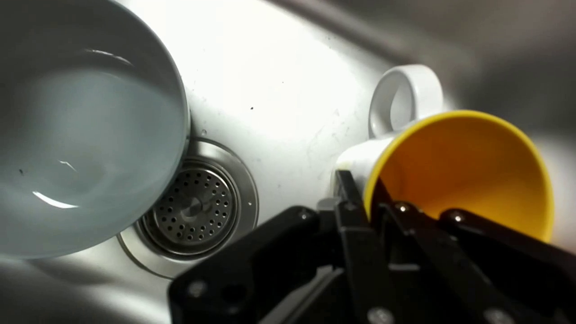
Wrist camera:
[INFO] est. distance the pale grey bowl at x=94, y=148 to the mug at x=468, y=157: 26.8 centimetres.
[INFO] the drain at x=193, y=207 distance from lens: 27.2 centimetres.
[INFO] point x=316, y=112 camera depth: 28.8 centimetres.
[INFO] more distant: point x=528, y=94 or the mug at x=468, y=157: Point x=528, y=94.
[INFO] the pale grey bowl at x=94, y=148 depth from viewpoint: 26.6 centimetres.
[INFO] nearer of point x=421, y=266 and point x=182, y=162: Point x=421, y=266.
[INFO] point x=502, y=139 vs point x=75, y=230 farther: Point x=75, y=230.
[INFO] spatial distance the drain at x=193, y=207 to point x=346, y=17: 21.4 centimetres.
